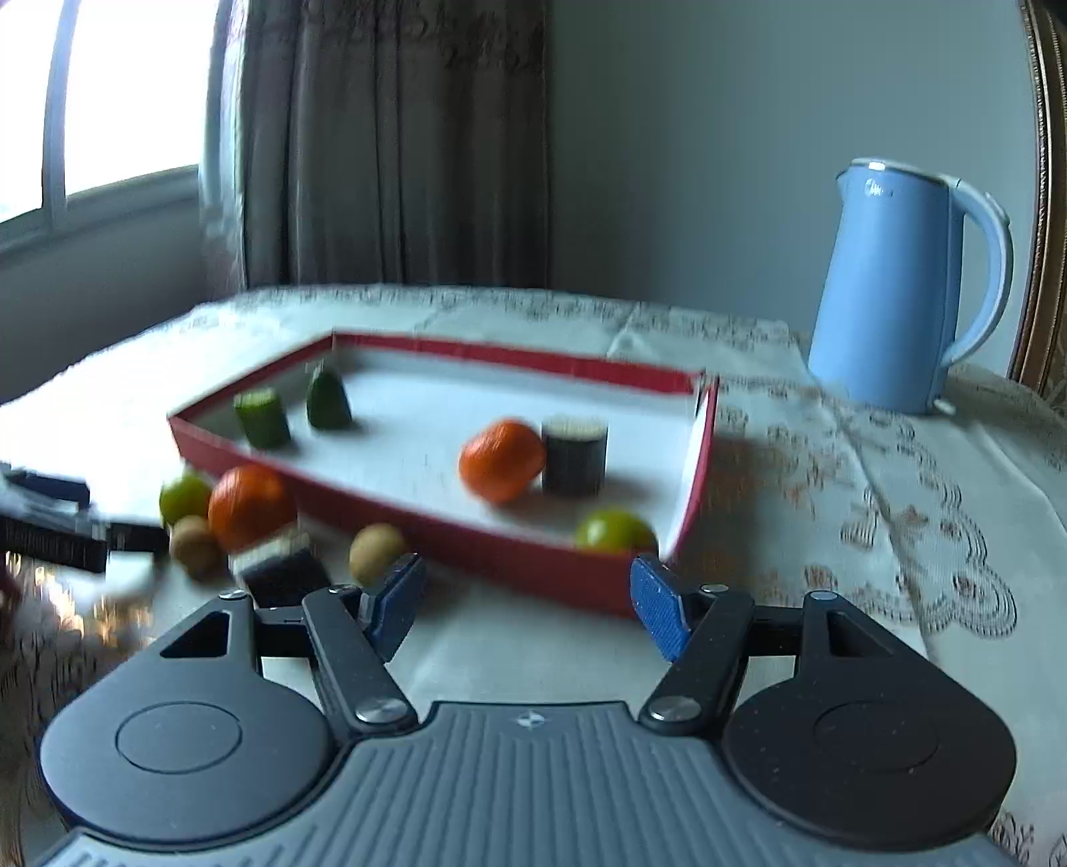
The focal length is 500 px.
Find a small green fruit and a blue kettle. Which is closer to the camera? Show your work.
Small green fruit: at (615, 531), depth ≈ 18.9 cm
Blue kettle: at (907, 287), depth ≈ 32.8 cm
Depths: 18.9 < 32.8
Answer: small green fruit
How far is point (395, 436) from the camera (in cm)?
30.9
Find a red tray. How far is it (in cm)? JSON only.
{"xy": [507, 543], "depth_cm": 18.3}
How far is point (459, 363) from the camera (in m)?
0.38
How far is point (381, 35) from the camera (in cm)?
75.2
